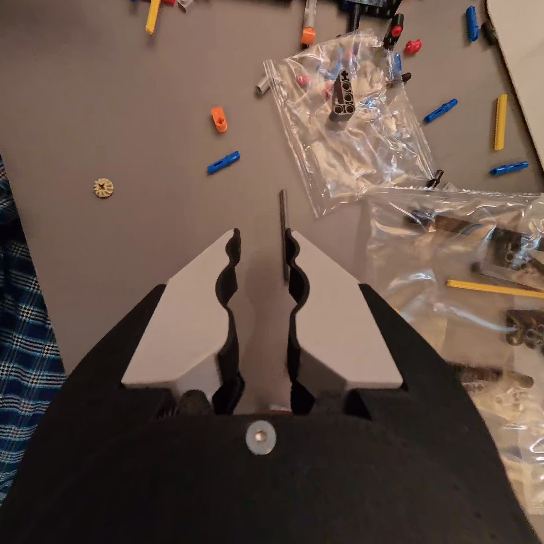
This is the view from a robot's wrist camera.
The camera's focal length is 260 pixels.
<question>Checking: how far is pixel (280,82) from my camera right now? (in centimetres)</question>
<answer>17.5</answer>
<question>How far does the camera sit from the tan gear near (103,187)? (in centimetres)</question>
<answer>17.1</answer>
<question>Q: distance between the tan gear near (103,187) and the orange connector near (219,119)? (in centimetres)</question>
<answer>9.1</answer>
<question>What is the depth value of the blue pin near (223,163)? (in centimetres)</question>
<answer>17.1</answer>
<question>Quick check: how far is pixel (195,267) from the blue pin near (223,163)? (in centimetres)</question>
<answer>10.1</answer>
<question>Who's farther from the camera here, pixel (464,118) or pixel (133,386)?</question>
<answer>pixel (464,118)</answer>
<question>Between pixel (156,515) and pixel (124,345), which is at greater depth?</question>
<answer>pixel (124,345)</answer>
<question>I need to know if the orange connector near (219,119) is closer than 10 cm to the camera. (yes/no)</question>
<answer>no</answer>
